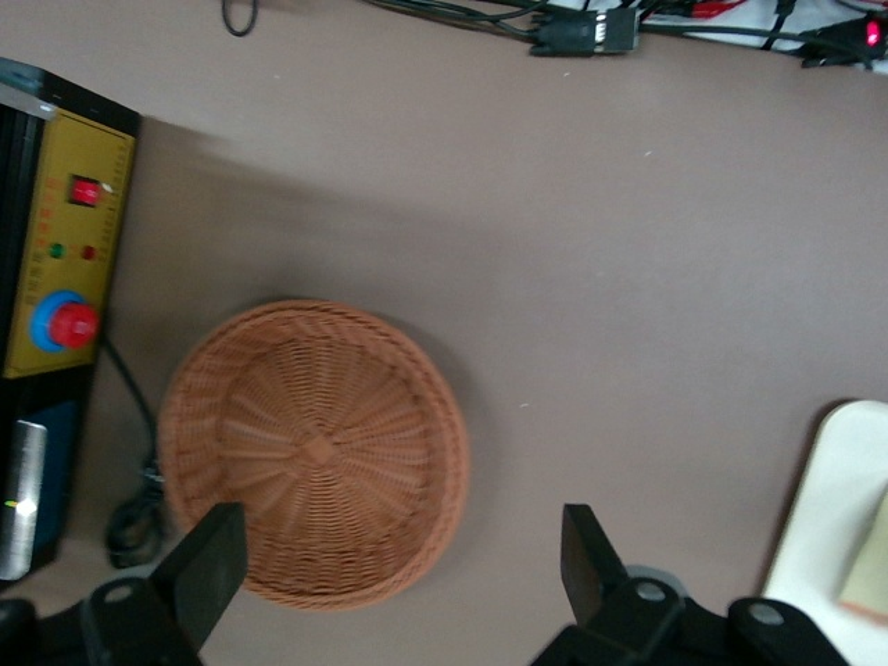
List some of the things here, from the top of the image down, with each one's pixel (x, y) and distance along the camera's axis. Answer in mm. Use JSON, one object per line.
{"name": "black cable connector", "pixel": [613, 31], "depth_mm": 455}
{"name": "black yellow control box", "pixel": [67, 150], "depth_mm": 442}
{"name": "round wicker basket", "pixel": [343, 446], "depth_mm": 526}
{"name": "white tray", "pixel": [841, 490], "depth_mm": 487}

